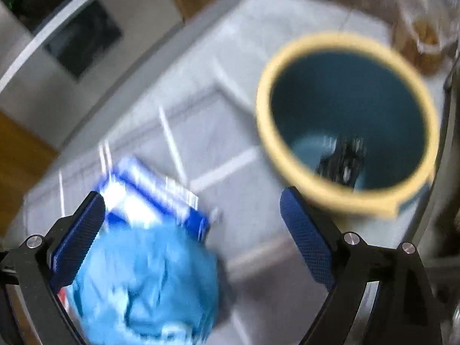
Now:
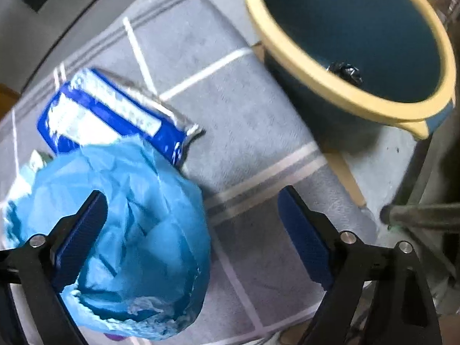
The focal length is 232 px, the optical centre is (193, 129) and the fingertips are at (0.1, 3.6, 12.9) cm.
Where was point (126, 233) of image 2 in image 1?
[162, 286]
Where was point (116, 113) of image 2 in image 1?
[155, 201]
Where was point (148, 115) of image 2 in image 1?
[180, 205]
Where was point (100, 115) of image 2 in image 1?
[142, 200]
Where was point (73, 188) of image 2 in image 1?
[123, 255]
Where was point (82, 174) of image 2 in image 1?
[131, 246]
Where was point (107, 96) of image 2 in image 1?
[148, 185]
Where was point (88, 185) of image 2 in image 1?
[134, 253]
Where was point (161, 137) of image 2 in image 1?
[190, 220]
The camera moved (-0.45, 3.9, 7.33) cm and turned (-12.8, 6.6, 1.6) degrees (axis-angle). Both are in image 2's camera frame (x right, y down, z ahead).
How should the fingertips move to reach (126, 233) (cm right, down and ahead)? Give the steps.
Same point in image 1: (162, 286)
Lens distortion: too large to triangulate
Depth by eye ≈ 15.1 cm
Right of the camera ≈ -4.9 cm
Down from the camera ≈ 7.6 cm
Offset = (right, down, depth) − fingertips = (-4.9, 7.6, 15.1) − (0.1, 3.6, 12.9) = (-5.0, 4.0, 2.2) cm
Between the fingers? no
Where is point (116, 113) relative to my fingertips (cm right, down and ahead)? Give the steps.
Same point in image 1: (155, 201)
Lens distortion: too large to triangulate
Depth by eye ≈ 21.5 cm
Right of the camera ≈ -7.5 cm
Down from the camera ≈ -1.6 cm
Offset = (right, down, depth) − fingertips = (-7.5, -1.6, 21.5) − (0.1, 3.6, 12.9) = (-7.6, -5.2, 8.6) cm
Between the fingers? no
